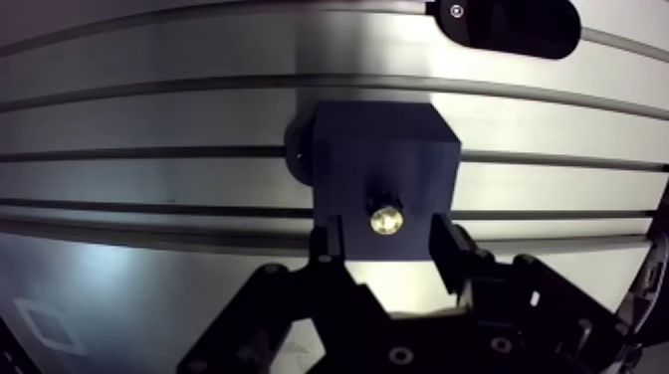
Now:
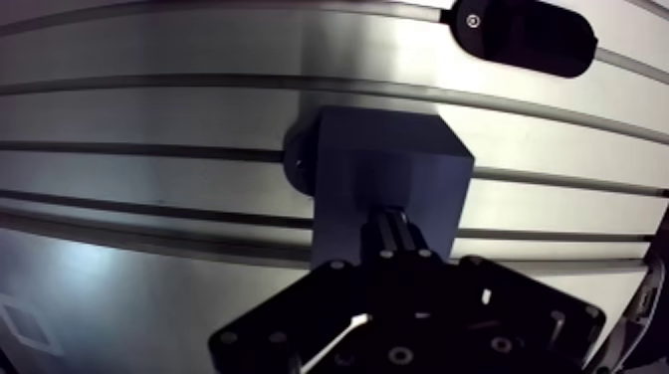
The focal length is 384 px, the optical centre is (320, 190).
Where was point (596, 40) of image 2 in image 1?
[579, 22]
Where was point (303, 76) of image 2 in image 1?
[299, 74]
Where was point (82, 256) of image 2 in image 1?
[100, 257]
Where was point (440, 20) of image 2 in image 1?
[426, 12]
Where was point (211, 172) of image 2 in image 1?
[218, 170]
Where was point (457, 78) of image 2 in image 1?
[446, 66]
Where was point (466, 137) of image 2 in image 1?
[459, 123]
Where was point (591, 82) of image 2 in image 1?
[580, 61]
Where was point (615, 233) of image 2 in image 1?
[615, 209]
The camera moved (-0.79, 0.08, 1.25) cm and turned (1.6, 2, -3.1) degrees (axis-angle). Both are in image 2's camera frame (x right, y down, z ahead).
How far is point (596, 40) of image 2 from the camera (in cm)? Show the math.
In image 1: (579, 22)
Lens distortion: too large to triangulate
Depth ≈ 18.3 cm
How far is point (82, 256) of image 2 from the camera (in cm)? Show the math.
In image 1: (100, 257)
Lens distortion: too large to triangulate
Depth ≈ 28.4 cm
